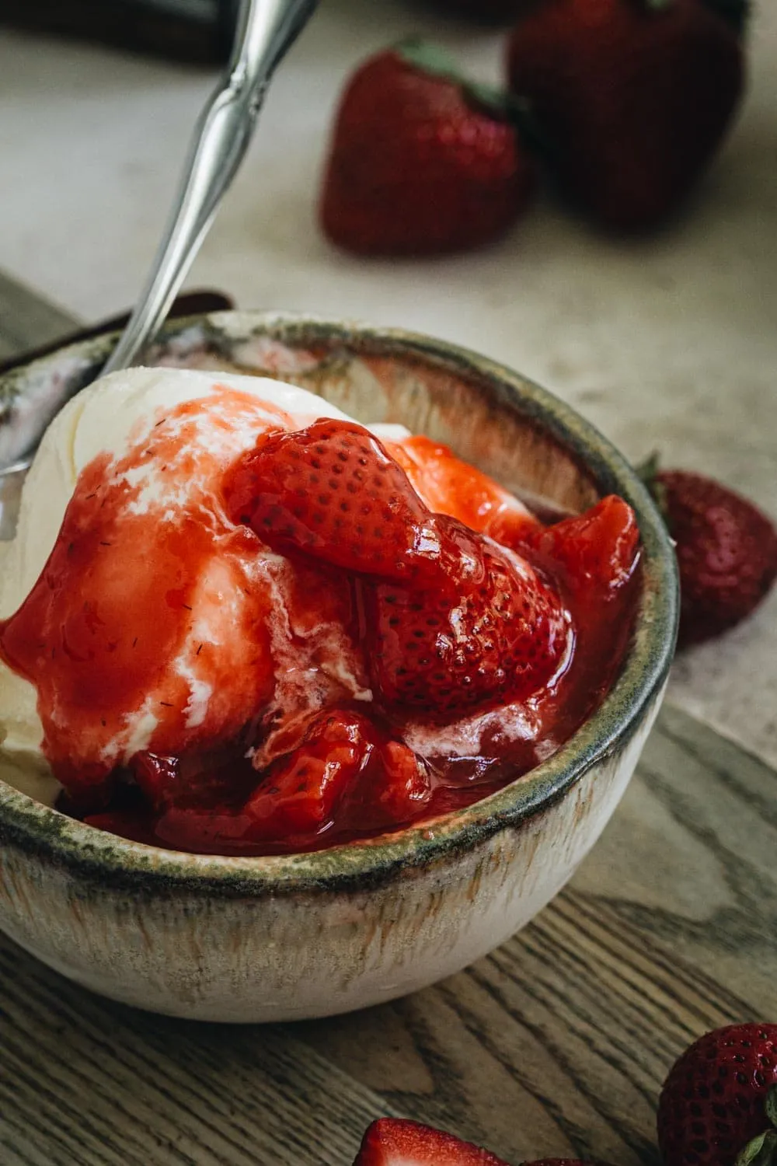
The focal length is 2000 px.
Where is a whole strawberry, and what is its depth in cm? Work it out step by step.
Pixel: (420, 160)
Edge pixels: (363, 67), (472, 246)
Apparent size = sqrt((472 - 363)^2 + (246 - 67)^2) = 210 px
Real size: about 3.9 cm
Depth = focal length * real size / apparent size = 2000 * 3.9 / 210 = 37.1 cm
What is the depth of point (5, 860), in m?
0.18
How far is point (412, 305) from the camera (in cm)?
37.6
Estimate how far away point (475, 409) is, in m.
0.23
